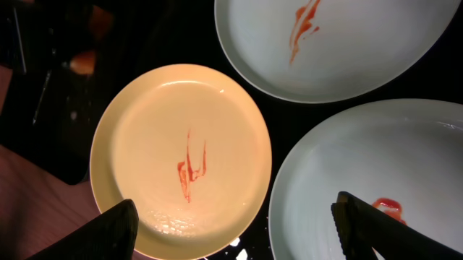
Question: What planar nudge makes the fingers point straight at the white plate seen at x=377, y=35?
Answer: right 11.5cm and up 6.3cm

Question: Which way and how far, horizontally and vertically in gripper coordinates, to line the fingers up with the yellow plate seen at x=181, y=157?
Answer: left 5.0cm and down 5.5cm

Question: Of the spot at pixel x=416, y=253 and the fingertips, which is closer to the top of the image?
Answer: the fingertips

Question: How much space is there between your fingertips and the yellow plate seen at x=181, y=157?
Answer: 15.2cm

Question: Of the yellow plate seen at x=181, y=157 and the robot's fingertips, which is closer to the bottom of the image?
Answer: the robot's fingertips

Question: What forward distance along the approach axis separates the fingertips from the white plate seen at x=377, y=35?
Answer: 12.5cm

